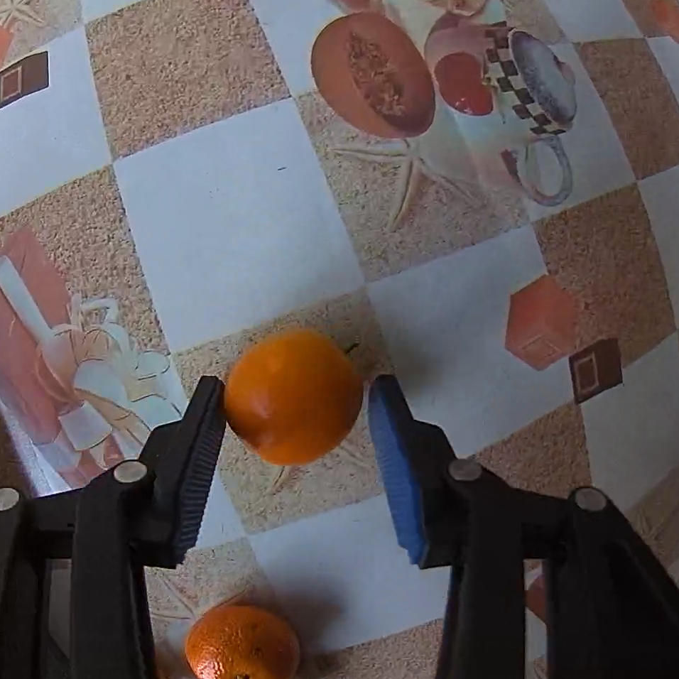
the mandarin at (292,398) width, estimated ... 33 mm
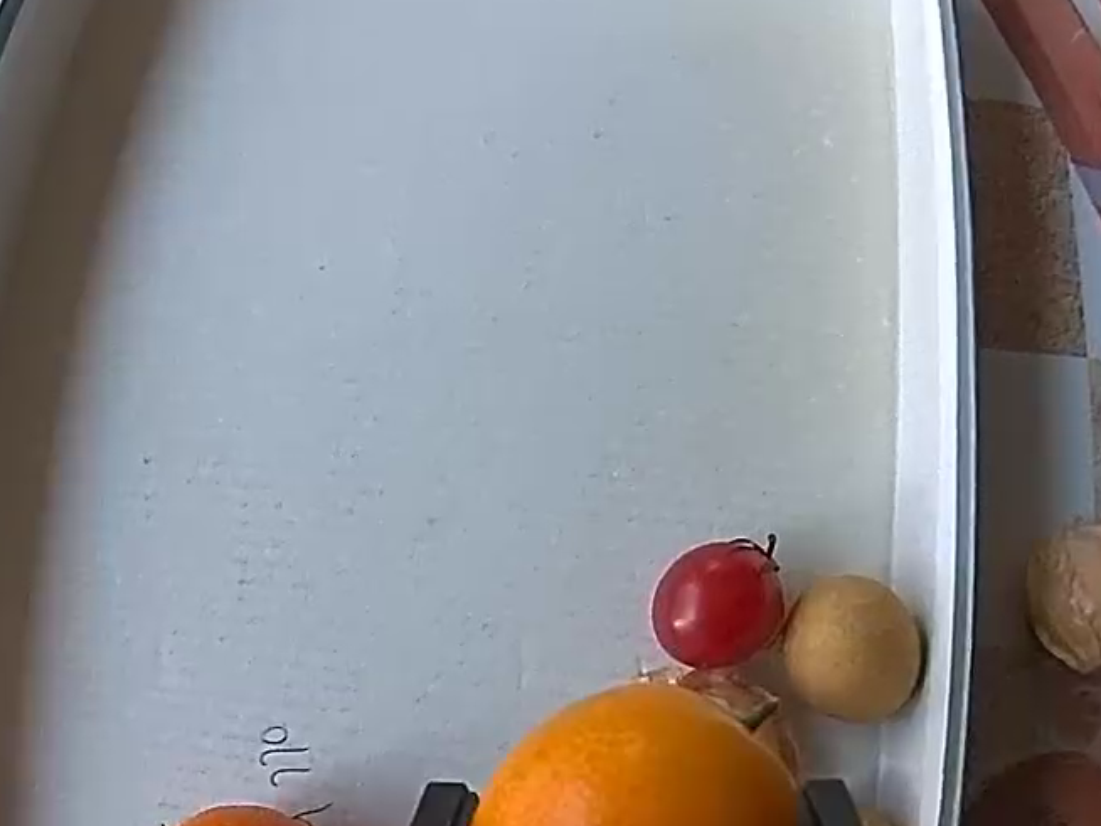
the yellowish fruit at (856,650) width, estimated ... 25 mm
